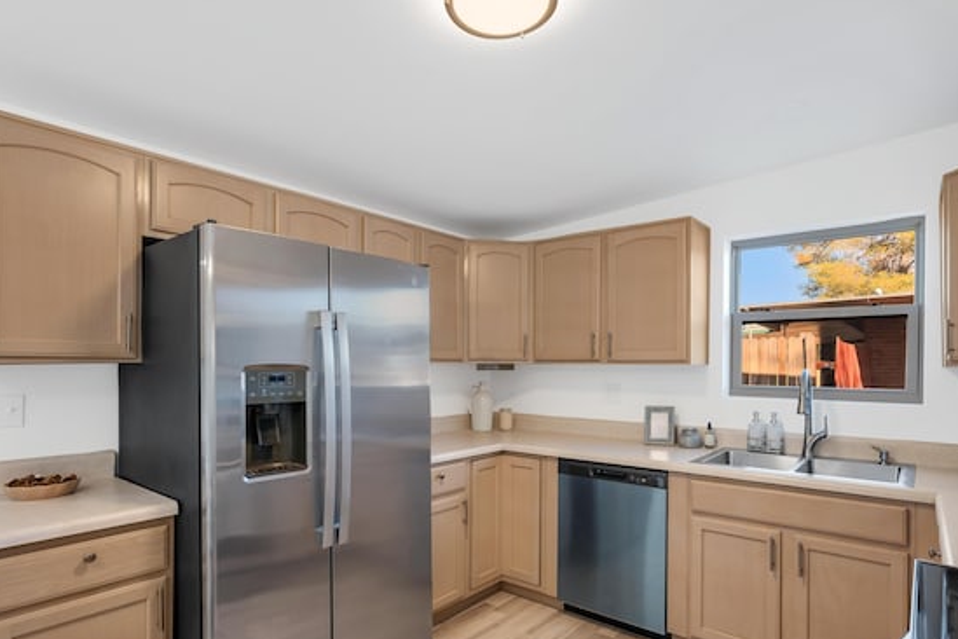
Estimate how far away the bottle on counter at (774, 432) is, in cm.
262.7
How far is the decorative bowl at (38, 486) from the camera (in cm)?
178.6
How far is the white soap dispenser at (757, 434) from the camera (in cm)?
268.3
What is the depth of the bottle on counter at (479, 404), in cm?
360.0
